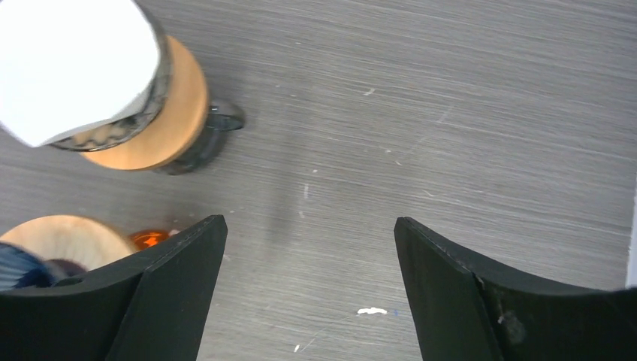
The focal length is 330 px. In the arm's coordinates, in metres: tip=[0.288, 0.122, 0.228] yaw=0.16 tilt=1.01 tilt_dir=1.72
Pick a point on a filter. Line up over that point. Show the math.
Filter: pixel (70, 64)
Where the gripper would land: (307, 227)
Offset right in the picture ~ -0.137 m
Offset up in the picture ~ 0.093 m
Picture right, in the arm's axes = (cos(yaw), sin(yaw)) = (cos(0.16), sin(0.16)) = (0.987, 0.159)
Picture up, in the arm's axes = (-sin(yaw), cos(yaw)) = (-0.159, 0.987)
Move = offset right * picture right + offset up * picture up = -0.137 * (0.987, 0.159) + 0.093 * (-0.159, 0.987) = (-0.150, 0.070) m
New position = tip + move = (0.288, 0.122) + (-0.150, 0.070) = (0.138, 0.192) m
Distance to move = sqrt((-0.150)**2 + 0.070**2) = 0.166 m
Already lined up (within 0.02 m)? 0.166 >= 0.02, so no
